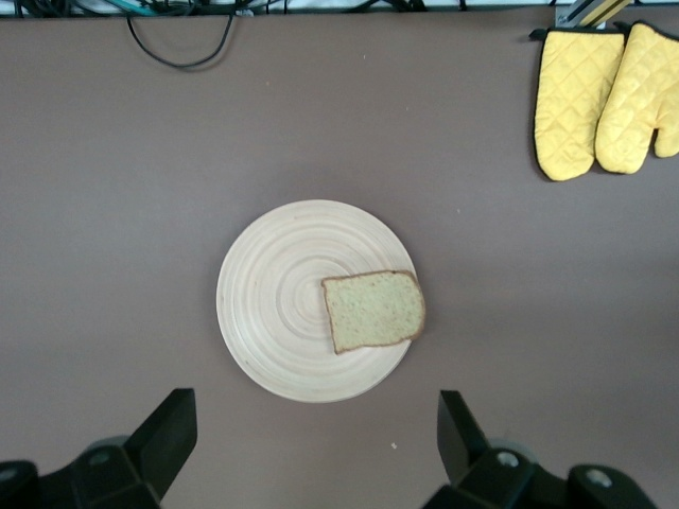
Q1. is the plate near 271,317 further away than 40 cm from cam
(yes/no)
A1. Yes

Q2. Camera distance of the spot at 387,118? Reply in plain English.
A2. Measured from the camera, the spot at 387,118 is 64.2 cm away.

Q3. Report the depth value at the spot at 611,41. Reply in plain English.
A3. The image puts the spot at 611,41 at a depth of 63.8 cm.

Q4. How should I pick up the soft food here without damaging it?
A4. Grip it gently by its edges so it doesn't get squashed or torn.

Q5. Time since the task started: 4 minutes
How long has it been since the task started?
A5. It has been 4 minutes since the task started.

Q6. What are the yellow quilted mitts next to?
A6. Each other

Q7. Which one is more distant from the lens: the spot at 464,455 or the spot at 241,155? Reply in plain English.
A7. Ranking the spot at 464,455 and the spot at 241,155 by depth, the farther comes out as the spot at 241,155.

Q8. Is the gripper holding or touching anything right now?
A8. No, the gripper doesn't appear to be holding or touching anything.

